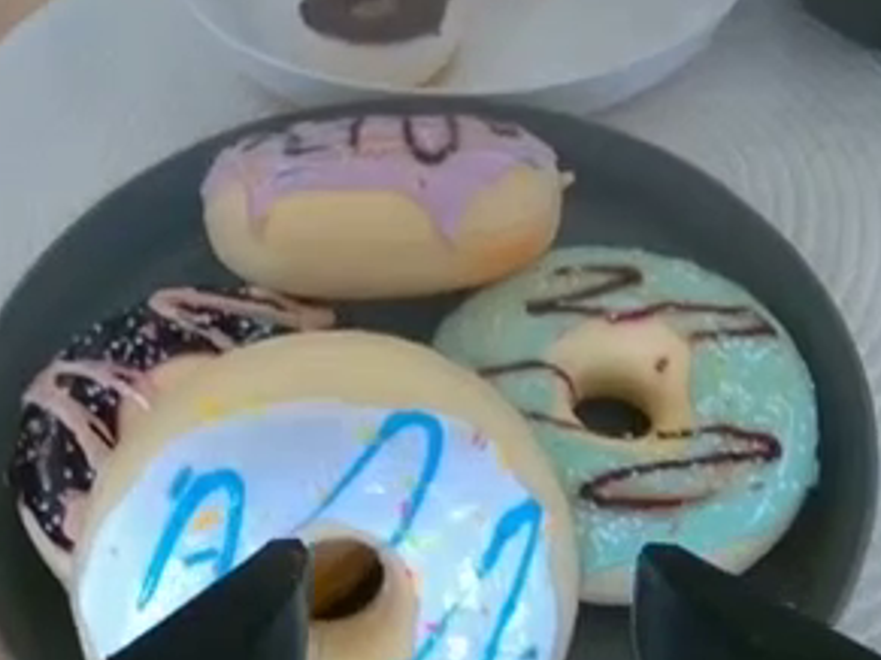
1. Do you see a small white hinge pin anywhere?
No
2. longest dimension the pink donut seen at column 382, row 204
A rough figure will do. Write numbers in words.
Eight centimetres
